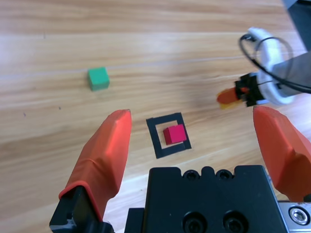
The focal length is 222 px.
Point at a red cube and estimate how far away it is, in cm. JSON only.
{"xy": [175, 133], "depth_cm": 54.3}
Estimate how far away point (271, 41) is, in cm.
42.6
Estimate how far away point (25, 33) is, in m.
0.52
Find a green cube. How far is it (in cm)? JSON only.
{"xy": [99, 78], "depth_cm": 50.9}
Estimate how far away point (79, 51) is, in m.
0.55
